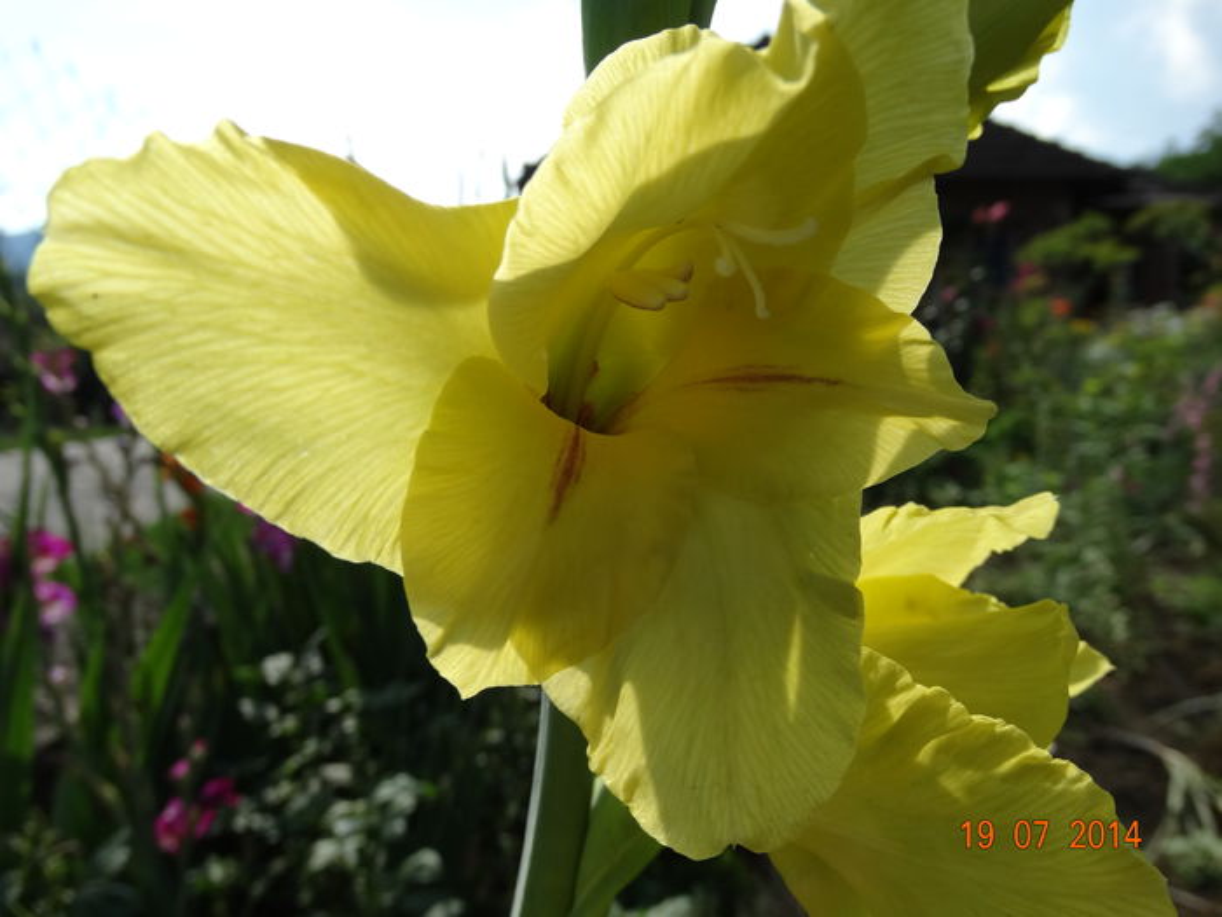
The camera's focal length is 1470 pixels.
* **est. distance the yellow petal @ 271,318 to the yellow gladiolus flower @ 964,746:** 0.107 metres
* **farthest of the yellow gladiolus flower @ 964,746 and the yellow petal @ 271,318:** the yellow gladiolus flower
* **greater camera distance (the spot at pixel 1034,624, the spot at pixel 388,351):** the spot at pixel 1034,624
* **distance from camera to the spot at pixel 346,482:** 0.176 metres
